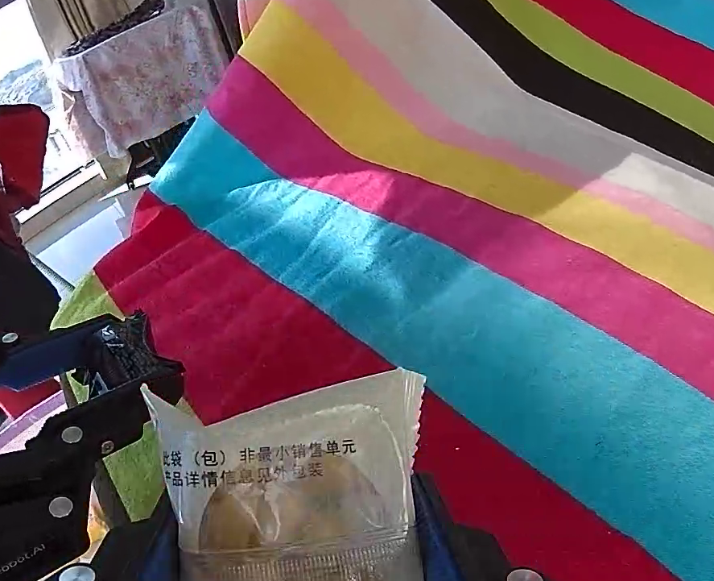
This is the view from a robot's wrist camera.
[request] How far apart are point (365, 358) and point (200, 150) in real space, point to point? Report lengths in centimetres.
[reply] roughly 19.2 centimetres
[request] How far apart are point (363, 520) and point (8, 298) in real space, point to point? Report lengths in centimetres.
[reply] roughly 74.9 centimetres
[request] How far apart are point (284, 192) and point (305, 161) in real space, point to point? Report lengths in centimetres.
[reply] roughly 3.1 centimetres
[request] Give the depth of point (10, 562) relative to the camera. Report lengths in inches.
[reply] I'd say 3.4 inches.
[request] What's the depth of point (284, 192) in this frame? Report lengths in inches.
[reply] Its depth is about 11.7 inches.
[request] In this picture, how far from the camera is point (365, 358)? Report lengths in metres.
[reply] 0.185 metres from the camera.
